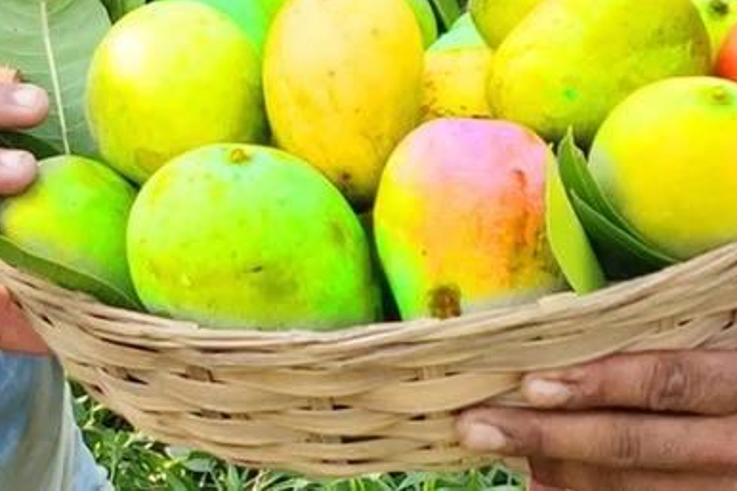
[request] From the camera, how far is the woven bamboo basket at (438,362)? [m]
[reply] 0.899 metres
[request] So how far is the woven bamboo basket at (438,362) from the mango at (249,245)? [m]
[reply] 0.095 metres
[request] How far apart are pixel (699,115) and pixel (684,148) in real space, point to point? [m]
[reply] 0.015 metres
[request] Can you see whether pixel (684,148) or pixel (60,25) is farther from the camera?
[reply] Pixel (60,25)
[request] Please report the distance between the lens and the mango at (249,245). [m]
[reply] 0.938 metres
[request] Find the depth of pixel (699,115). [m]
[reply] 0.939 metres
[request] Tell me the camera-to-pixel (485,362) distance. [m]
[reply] 0.906 metres
